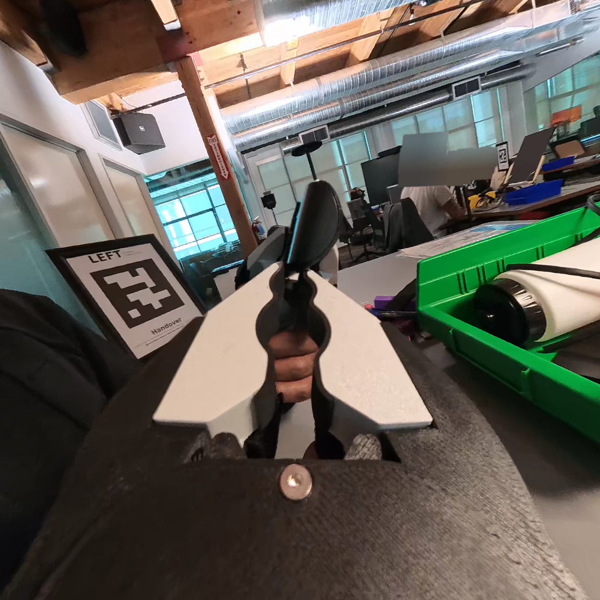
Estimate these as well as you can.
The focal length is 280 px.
Q: distance camera the spot at [330, 89]
[m] Round it. Reply in plain English.
A: 4.1m.
Q: distance camera the spot at [2, 52]
[m] Round it. Reply in plain English.
A: 2.1m.
Q: distance camera the spot at [516, 364]
[m] Round it. Reply in plain English.
A: 0.2m.
Q: distance camera the spot at [308, 80]
[m] Round it. Reply in plain English.
A: 4.4m.
Q: distance camera the spot at [254, 43]
[m] Round it. Reply in plain English.
A: 2.7m.
Q: depth check: the spot at [178, 178] beyond the dark sleeve located at [21, 390]? Write 1 for yes and 0 for no.
A: 1
Q: Depth estimate for the spot at [504, 193], please. [m] Round it. Reply in plain English.
A: Estimated at 2.5m.
